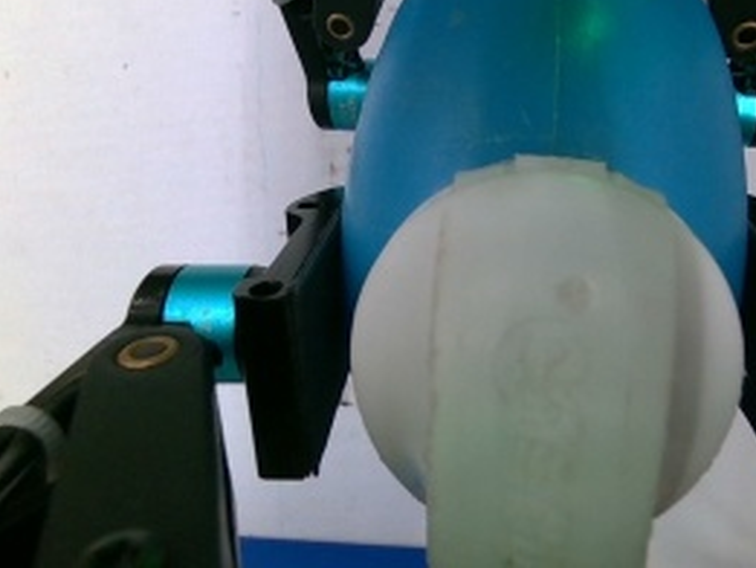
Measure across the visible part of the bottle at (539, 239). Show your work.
True size: about 5.3 cm
Edge pixels: (346, 242), (742, 236)
Size in the image = sqrt((742 - 346)^2 + (242 - 236)^2) = 396 px
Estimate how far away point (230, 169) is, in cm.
35.4
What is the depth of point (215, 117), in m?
0.352
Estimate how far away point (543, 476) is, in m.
0.055
